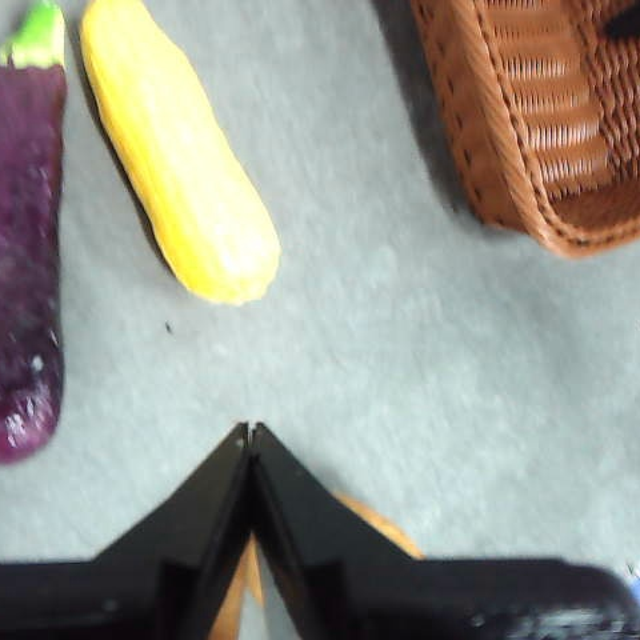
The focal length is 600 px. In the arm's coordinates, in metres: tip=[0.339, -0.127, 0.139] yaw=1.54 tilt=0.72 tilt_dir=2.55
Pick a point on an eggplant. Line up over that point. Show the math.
Eggplant: pixel (3, 267)
Going straight down, the gripper lands at: (120, 455)
Error right in the picture ≈ -0.050 m
Error up in the picture ≈ 0.061 m
Picture right, in the arm's axes = (cos(yaw), sin(yaw)) = (cos(1.54), sin(1.54)) = (0.031, 1.000)
Picture up, in the arm's axes = (-sin(yaw), cos(yaw)) = (-1.000, 0.031)
Move = error right × picture right + error up × picture up = -0.050 × (0.031, 1.000) + 0.061 × (-1.000, 0.031) = (-0.063, -0.048) m
Target = tip + move = (0.339, -0.127) + (-0.063, -0.048) = (0.276, -0.175) m
Distance to move = √((-0.063)² + (-0.048)²) = 0.079 m
Already lined up (within 0.02 m)? 0.079 ≥ 0.02, so no
